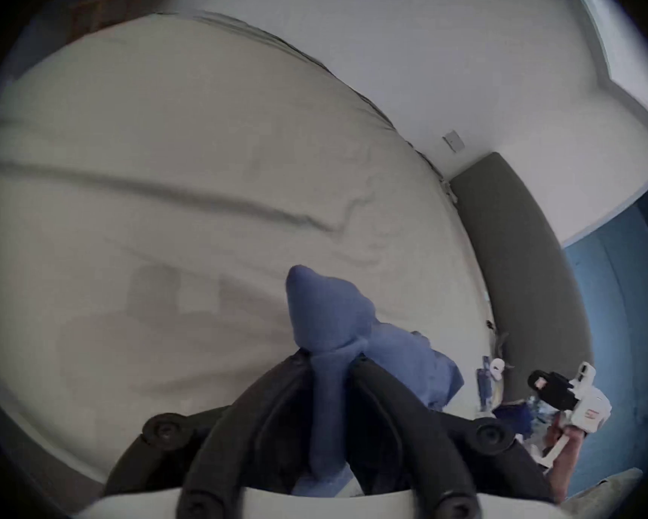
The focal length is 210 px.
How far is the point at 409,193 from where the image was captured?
0.676 meters

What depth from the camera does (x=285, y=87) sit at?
47.4 centimetres

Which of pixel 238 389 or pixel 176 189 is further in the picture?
pixel 176 189

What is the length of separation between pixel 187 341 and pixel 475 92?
161.2 cm

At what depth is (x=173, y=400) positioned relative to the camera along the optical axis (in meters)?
0.125

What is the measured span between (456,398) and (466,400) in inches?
3.47

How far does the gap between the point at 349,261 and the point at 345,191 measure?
0.533ft

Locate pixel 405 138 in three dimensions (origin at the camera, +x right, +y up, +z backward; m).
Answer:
(0.521, 0.784, -1.179)

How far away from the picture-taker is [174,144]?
0.213 metres

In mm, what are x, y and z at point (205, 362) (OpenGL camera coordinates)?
(-107, -92, -159)

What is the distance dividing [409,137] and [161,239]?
1.443m

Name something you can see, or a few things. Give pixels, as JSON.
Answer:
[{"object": "blue cloth", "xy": [327, 337]}]

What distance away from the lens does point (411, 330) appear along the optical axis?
1.213 ft

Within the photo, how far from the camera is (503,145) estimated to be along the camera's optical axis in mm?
1027

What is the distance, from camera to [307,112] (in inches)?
18.75

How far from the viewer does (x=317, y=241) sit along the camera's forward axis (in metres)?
0.307

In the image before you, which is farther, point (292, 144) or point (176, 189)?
point (292, 144)

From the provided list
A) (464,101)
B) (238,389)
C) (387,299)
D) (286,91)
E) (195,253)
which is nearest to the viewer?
(238,389)
